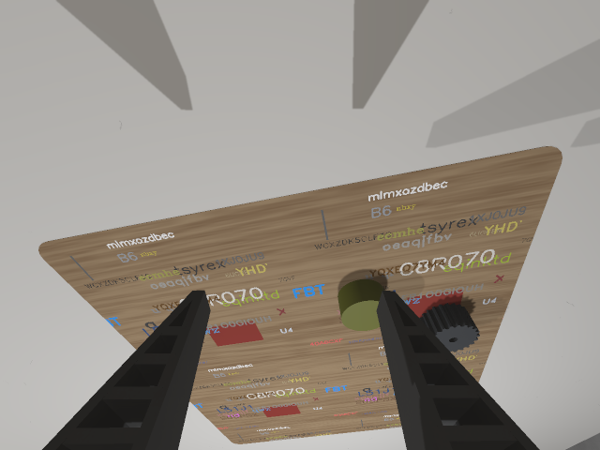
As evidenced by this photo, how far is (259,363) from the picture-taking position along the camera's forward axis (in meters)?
0.305

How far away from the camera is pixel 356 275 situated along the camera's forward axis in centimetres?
22.8

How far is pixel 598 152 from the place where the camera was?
0.561 feet

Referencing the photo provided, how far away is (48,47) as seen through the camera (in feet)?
0.431

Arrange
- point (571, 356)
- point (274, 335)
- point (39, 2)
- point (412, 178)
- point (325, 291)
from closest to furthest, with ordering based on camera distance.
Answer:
point (39, 2), point (412, 178), point (325, 291), point (274, 335), point (571, 356)

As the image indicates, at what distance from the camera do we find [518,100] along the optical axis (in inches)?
5.97

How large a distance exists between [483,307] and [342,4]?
262 millimetres

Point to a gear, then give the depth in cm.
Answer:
(451, 325), 23.6 cm

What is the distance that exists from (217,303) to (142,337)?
9.2 cm

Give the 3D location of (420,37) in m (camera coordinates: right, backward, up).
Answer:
(0.056, -0.133, 0.087)

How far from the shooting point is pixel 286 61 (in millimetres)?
137

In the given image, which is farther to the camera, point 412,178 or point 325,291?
point 325,291

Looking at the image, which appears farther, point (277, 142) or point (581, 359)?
point (581, 359)

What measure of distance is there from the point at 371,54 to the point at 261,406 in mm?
402

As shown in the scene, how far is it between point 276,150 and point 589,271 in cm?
27.2

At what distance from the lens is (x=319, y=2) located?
0.124 meters

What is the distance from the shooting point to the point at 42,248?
20.2 cm

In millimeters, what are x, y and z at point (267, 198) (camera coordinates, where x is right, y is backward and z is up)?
(-21, -183, 17)

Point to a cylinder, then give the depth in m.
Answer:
(360, 304), 0.216 m
